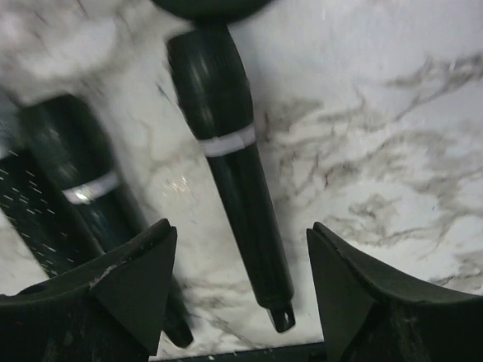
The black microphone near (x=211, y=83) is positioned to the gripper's left.
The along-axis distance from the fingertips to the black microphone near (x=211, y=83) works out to 77mm.
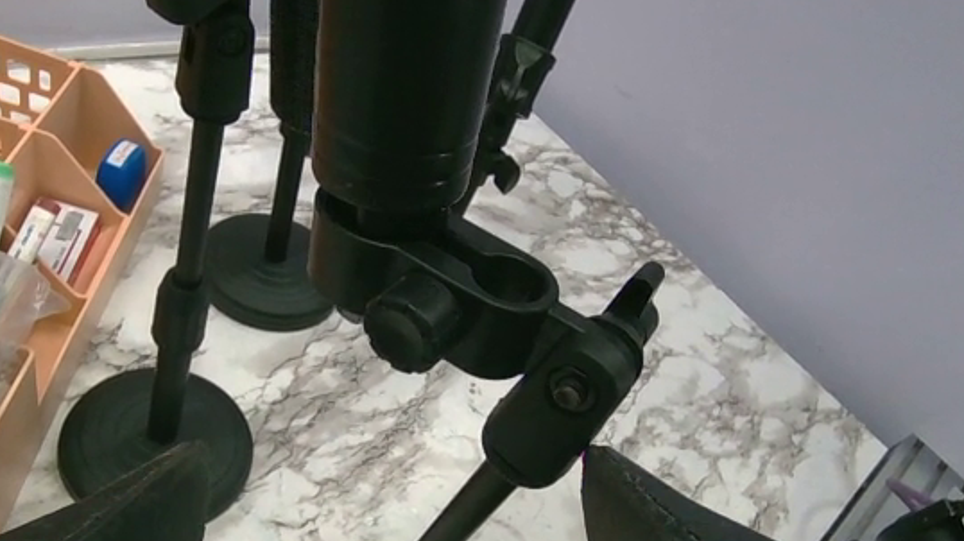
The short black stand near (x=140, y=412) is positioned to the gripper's left.
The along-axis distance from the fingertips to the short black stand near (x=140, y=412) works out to 167mm.
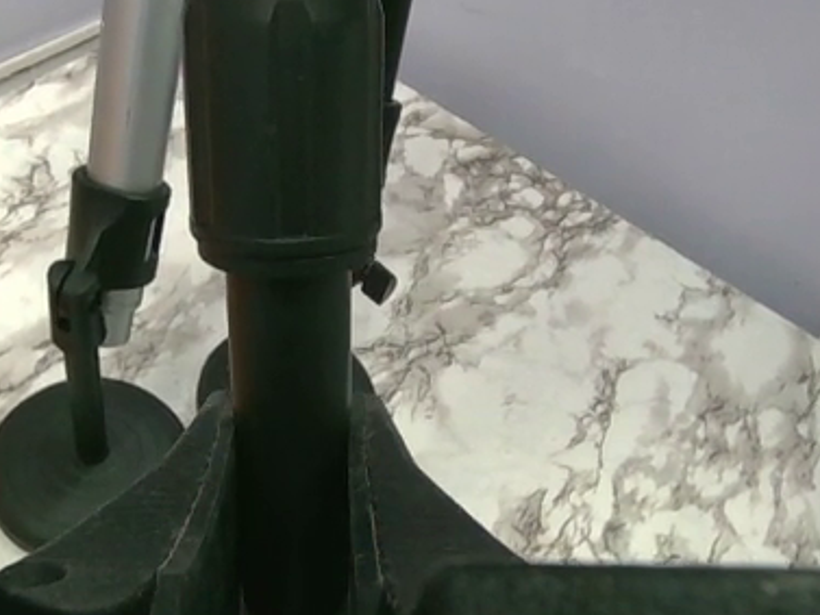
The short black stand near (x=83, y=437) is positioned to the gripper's left.
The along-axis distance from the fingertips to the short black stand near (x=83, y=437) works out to 150mm.
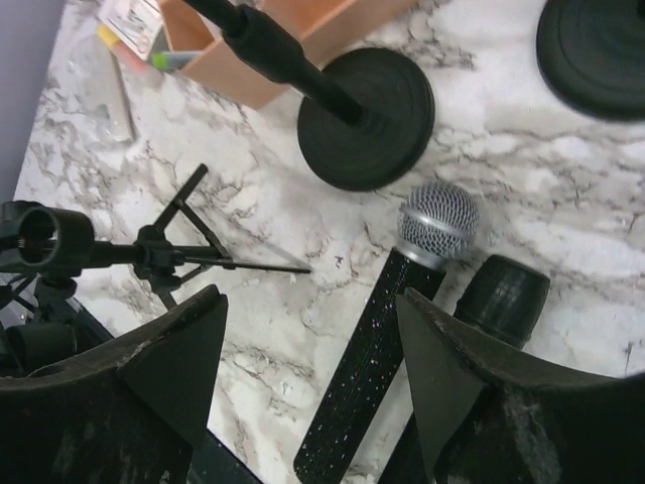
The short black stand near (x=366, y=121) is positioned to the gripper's right.
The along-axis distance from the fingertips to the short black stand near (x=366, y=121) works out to 175mm.
